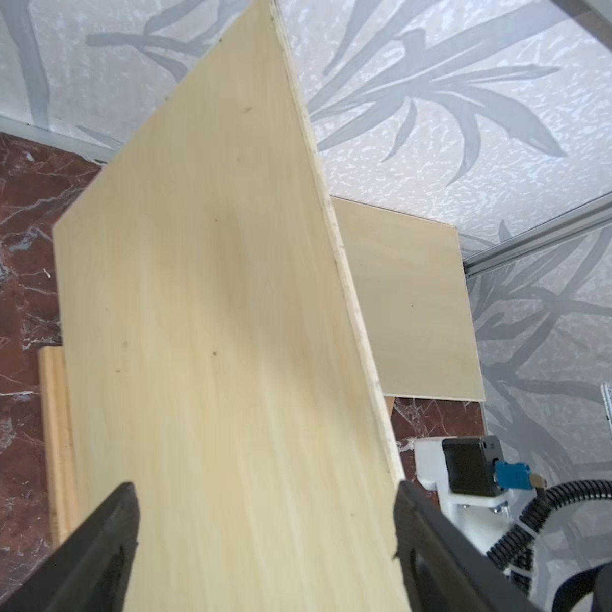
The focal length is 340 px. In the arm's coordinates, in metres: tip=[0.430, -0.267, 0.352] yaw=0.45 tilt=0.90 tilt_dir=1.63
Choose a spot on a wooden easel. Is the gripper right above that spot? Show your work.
Wooden easel: pixel (57, 424)
Where the gripper would land: (167, 461)
Gap right in the picture ≈ -0.075 m
Gap up in the picture ≈ 0.023 m
Picture right, in the arm's axes = (cos(yaw), sin(yaw)) = (cos(0.45), sin(0.45)) = (0.900, 0.435)
Picture up, in the arm's axes = (-sin(yaw), cos(yaw)) = (-0.435, 0.900)
Move = gap right × picture right + gap up × picture up = -0.075 × (0.900, 0.435) + 0.023 × (-0.435, 0.900) = (-0.078, -0.012) m
Target = tip + move = (0.430, -0.267) + (-0.078, -0.012) = (0.352, -0.279) m
Length of the move = √((-0.078)² + (-0.012)²) = 0.079 m
Lined up (within 0.02 m)? 0.079 ≥ 0.02, so no
